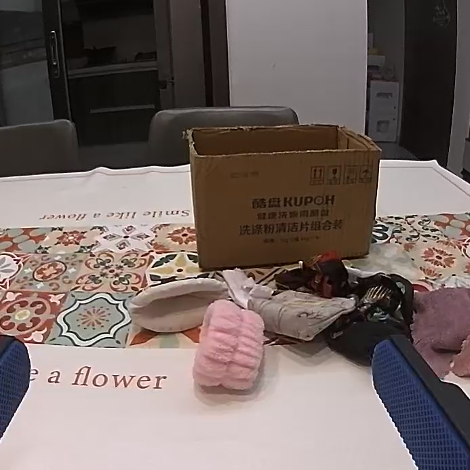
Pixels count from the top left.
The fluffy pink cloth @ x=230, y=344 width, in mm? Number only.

56

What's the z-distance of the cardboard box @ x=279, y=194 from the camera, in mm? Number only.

486

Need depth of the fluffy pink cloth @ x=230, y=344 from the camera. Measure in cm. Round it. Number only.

34

